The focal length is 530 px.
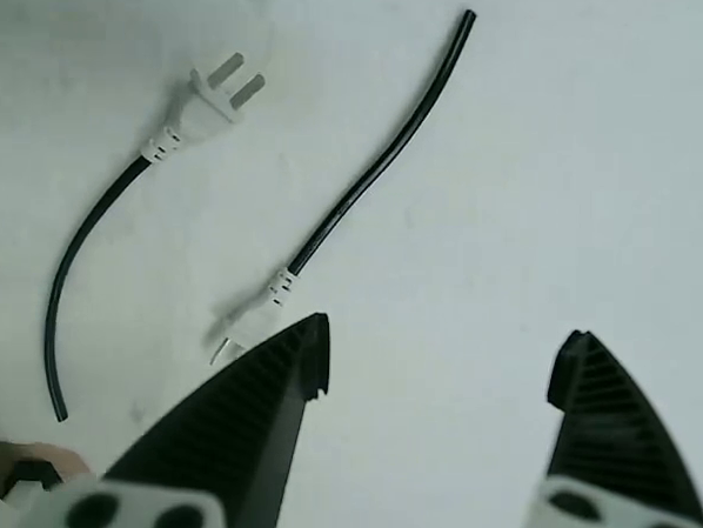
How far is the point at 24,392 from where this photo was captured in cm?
23.2

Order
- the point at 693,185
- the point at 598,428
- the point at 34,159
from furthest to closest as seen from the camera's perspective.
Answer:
the point at 693,185, the point at 34,159, the point at 598,428

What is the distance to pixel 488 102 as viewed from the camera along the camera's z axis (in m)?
0.230

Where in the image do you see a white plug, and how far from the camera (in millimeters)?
(208, 101), 201 millimeters

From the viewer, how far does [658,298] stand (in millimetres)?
276

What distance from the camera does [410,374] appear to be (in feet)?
0.864

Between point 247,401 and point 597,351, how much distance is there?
7.3 centimetres

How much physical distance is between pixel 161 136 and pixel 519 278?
0.564 feet

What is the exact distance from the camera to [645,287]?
272 millimetres

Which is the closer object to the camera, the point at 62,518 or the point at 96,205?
the point at 62,518

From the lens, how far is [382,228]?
0.783 ft

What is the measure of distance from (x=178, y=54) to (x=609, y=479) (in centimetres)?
19.6

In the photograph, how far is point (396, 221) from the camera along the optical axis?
239 millimetres

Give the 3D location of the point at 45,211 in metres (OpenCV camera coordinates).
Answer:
(-0.122, -0.021, 0.211)

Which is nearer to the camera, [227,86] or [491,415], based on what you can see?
[227,86]

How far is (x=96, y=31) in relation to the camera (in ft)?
0.642

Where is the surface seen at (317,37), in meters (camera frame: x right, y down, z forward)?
(-0.013, -0.090, 0.210)

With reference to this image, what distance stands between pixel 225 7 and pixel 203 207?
7.7 cm
